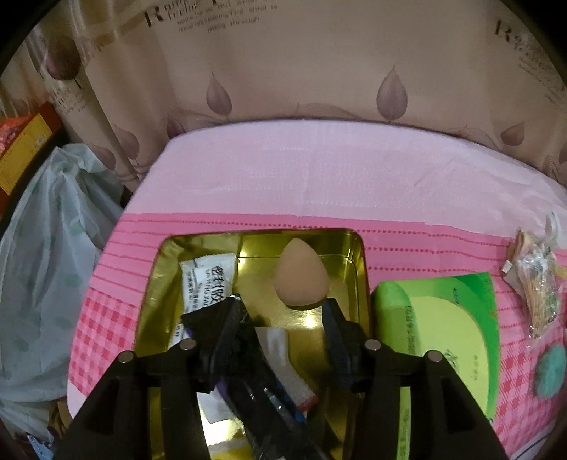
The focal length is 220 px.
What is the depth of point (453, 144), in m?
0.250
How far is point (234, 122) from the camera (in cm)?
35.5
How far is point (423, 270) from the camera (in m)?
0.174
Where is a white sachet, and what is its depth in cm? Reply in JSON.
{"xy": [207, 283], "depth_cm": 18.3}
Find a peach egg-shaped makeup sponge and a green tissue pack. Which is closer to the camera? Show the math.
Peach egg-shaped makeup sponge: at (301, 272), depth ~ 15.5 cm
Green tissue pack: at (442, 335), depth ~ 8.9 cm
Comparison: 8.9 < 15.5
Closer: green tissue pack
